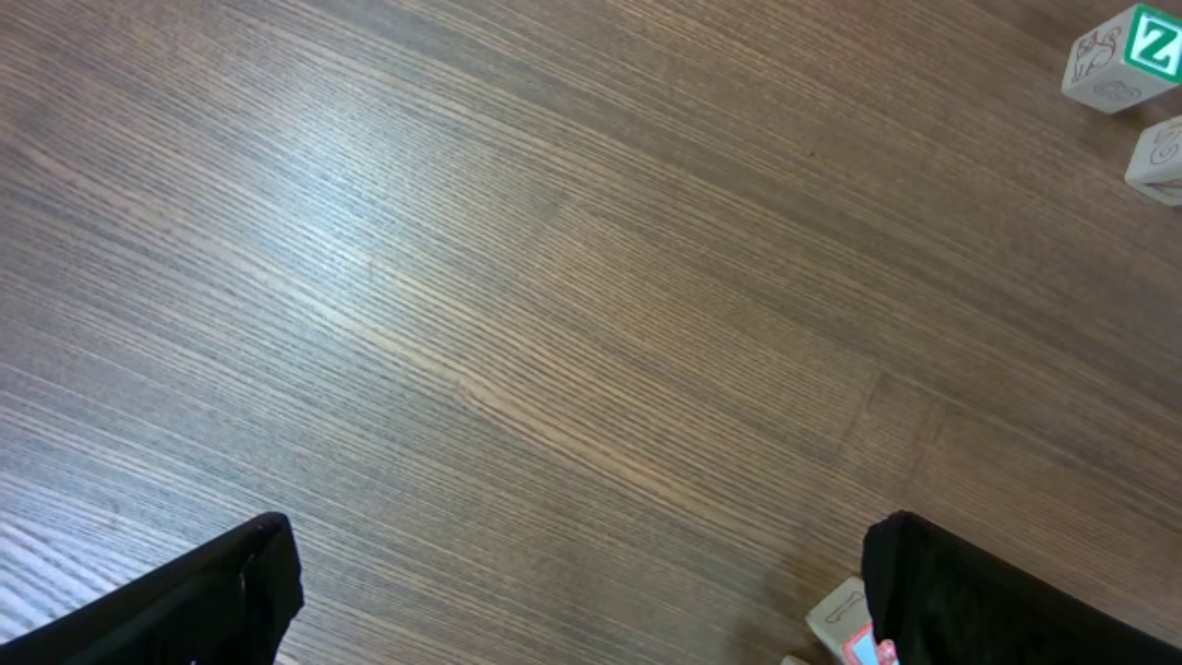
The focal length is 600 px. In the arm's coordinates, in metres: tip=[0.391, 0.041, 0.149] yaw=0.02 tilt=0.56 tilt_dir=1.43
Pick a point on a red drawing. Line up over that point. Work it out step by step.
Red drawing: at (1097, 48)
Spot straight below the gripper: (552, 449)
Gap right in the image ≈ 0.248 m
Gap up in the image ≈ 0.183 m
Image right, in the arm's axes = (cos(yaw), sin(yaw)) = (cos(0.02), sin(0.02)) = (1.000, 0.020)
Image up, in the arm's axes = (-sin(yaw), cos(yaw)) = (-0.020, 1.000)
Move = gap right * image right + gap up * image up = 0.248 * (1.000, 0.020) + 0.183 * (-0.020, 1.000) = (0.244, 0.188) m
Goal = tip + move = (0.391, 0.041) + (0.244, 0.188) = (0.635, 0.229) m
Length of the move = sqrt(0.244^2 + 0.188^2) = 0.308 m
Lined up already (within 0.02 m)? 0.308 >= 0.02, so no
